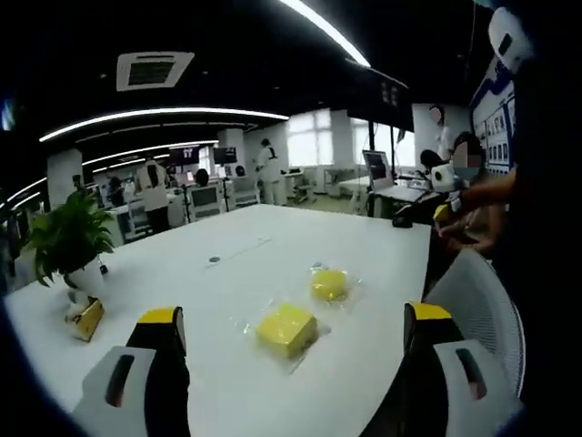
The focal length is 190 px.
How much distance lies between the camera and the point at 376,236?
69.9cm

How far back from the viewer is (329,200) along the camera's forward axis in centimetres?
485.7

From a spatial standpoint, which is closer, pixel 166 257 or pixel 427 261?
pixel 427 261

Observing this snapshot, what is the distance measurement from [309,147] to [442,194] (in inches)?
210.72

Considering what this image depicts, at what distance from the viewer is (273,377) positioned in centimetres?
21.4

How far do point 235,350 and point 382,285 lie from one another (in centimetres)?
35.4

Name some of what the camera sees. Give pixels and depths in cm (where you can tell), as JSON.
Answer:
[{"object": "potted plant", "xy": [69, 241]}, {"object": "white mesh chair", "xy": [483, 304]}, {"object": "white table", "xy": [237, 254], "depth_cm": 63.3}]

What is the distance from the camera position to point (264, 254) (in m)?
0.625

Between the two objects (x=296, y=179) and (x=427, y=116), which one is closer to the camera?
(x=427, y=116)

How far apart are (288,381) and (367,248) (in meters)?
0.488

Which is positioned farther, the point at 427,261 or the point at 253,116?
the point at 253,116

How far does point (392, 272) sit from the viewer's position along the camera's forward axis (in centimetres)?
45.5

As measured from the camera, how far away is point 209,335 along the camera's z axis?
11.49 inches

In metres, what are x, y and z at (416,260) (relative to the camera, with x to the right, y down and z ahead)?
(0.365, 0.126, 0.487)

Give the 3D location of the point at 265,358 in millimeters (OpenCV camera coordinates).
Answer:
(-47, 226, 251)

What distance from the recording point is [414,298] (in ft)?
1.124

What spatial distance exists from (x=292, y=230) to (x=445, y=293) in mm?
645

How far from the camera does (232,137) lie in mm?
5883
